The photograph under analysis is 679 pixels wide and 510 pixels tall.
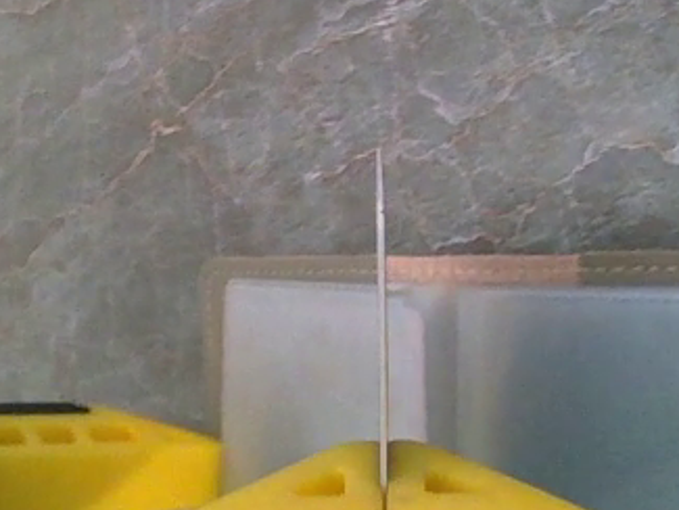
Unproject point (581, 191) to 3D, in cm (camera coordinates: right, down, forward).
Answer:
(4.3, -1.1, 14.2)

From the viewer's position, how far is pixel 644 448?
127mm

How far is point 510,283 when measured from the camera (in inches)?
5.91

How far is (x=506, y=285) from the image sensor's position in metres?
0.150

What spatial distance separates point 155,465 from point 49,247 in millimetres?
113

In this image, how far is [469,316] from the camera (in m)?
0.154

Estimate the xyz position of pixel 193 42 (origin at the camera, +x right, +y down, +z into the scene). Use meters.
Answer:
(-0.041, -0.059, 0.226)

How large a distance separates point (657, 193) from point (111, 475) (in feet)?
0.412

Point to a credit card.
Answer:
(381, 287)

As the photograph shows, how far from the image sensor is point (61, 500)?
0.176m

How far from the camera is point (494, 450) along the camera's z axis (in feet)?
0.486

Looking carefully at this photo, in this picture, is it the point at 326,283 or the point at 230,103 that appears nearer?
the point at 326,283

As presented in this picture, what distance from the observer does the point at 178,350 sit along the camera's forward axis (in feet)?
0.726

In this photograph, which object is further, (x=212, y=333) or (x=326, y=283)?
(x=212, y=333)

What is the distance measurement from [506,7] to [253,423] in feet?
0.357

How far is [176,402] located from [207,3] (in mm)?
108

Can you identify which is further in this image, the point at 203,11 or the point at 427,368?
the point at 203,11

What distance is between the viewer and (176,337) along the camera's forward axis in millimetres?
222
